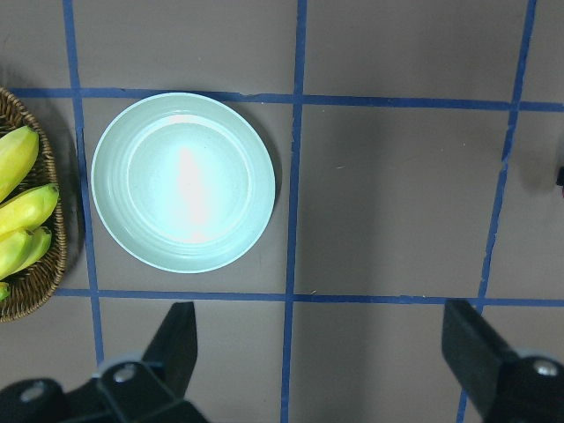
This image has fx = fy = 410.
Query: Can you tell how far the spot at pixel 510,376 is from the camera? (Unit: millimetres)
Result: 103 mm
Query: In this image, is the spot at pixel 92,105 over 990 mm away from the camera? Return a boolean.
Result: false
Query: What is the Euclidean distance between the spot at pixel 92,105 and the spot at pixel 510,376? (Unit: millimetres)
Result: 459 mm
